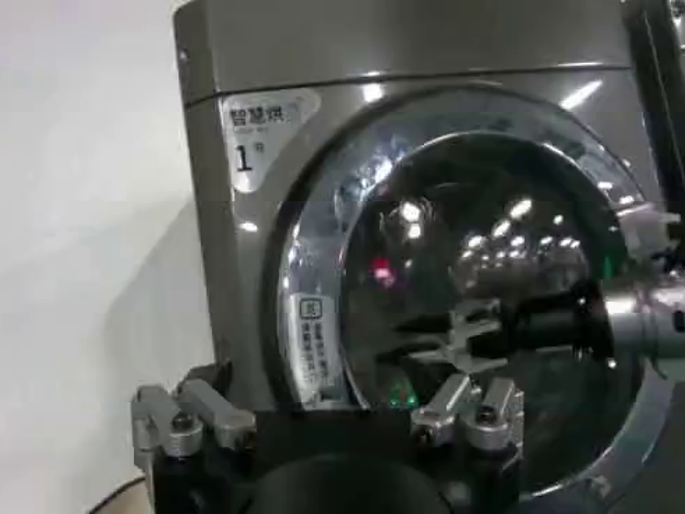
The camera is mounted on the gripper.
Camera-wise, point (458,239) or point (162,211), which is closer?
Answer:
point (458,239)
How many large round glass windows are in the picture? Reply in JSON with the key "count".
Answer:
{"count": 1}
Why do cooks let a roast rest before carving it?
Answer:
Resting helps the meat keep its juices when it is cut.
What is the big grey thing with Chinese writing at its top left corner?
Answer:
It is a front-loading laundry machine, apparently a dryer.
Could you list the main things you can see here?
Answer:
A laundry machine, stickers, robot grippers, a white wall
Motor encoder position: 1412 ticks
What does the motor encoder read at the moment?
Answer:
1412 ticks
